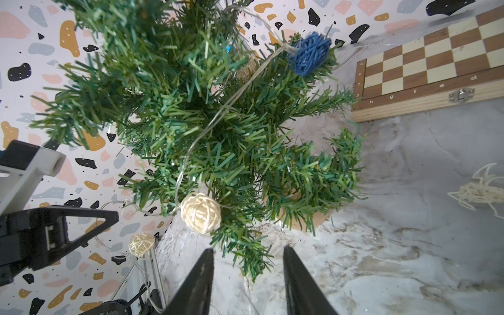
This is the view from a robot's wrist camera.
After releasing the tree, which way in the camera image should the wrist move to get to the blue ball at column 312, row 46, left or right?
1) right
2) left
-> 1
If something is placed just right of the tree in the picture, is it on the side of the tree that faces the blue ball?
1) yes
2) no
-> 1
Pushing the chessboard at column 408, row 79 from its right side in the image, would it travel toward the middle or the edge of the photo?
1) the edge
2) the middle
-> 2
